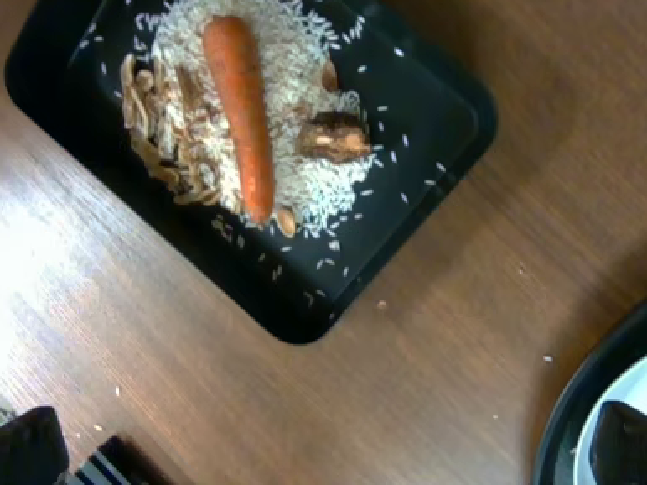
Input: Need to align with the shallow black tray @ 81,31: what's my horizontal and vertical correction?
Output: 17.3 centimeters left, 3.9 centimeters up.
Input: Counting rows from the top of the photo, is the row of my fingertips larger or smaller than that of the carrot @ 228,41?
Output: Larger.
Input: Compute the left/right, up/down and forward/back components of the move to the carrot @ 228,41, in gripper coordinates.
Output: 6.2 centimeters left, 3.8 centimeters up, 26.6 centimeters forward.
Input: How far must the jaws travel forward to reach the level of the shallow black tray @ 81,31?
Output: 32.4 centimeters.
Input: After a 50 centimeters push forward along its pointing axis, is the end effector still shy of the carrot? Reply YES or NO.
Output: NO.
